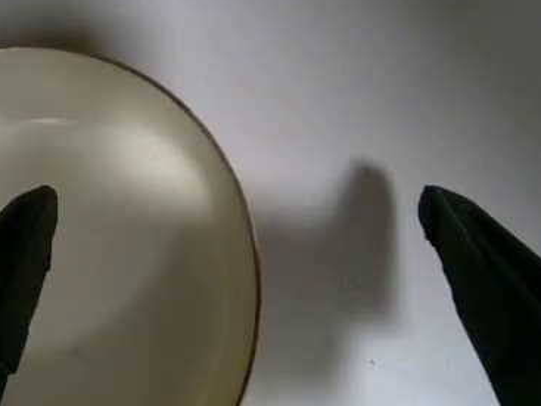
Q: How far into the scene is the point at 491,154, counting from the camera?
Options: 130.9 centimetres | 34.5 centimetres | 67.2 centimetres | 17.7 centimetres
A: 17.7 centimetres
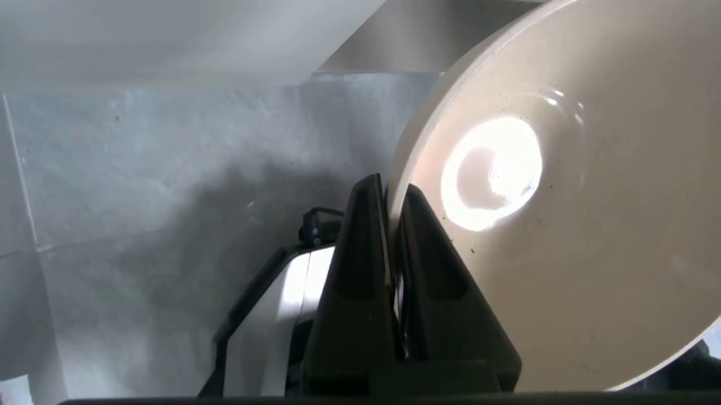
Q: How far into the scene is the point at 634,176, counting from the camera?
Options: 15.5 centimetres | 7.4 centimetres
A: 15.5 centimetres
